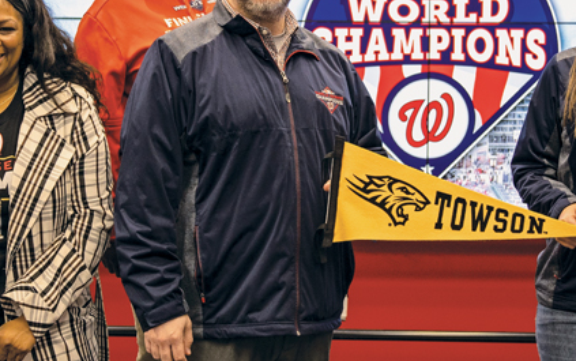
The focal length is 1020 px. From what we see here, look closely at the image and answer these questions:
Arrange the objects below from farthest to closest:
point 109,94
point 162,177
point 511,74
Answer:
point 511,74 > point 109,94 > point 162,177

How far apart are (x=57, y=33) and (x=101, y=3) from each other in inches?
18.9

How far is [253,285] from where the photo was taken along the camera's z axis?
2264 millimetres

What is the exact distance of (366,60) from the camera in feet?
13.5

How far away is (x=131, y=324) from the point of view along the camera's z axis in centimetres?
433

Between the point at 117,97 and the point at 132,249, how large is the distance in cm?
73

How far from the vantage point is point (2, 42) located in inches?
90.6

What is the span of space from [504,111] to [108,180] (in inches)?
85.8

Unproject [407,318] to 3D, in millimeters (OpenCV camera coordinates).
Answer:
(500, 573, 4230)

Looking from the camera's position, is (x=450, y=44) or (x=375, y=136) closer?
(x=375, y=136)

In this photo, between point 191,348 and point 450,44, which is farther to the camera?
point 450,44

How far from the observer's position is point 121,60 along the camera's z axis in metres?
2.82

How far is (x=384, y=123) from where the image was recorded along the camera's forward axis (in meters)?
4.13

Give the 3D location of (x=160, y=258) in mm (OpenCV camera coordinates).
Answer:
(-277, 169, 2235)

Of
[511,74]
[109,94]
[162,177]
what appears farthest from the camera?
[511,74]

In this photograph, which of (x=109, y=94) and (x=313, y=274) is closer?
(x=313, y=274)

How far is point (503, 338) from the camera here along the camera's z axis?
12.9ft

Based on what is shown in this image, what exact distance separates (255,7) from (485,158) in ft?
6.79

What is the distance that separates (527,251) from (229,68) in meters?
2.26

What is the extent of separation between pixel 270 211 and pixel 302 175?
0.11 m

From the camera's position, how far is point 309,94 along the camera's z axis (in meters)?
2.36

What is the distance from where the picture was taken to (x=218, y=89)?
228 cm

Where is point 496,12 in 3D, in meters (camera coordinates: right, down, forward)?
(0.84, -0.67, 4.08)
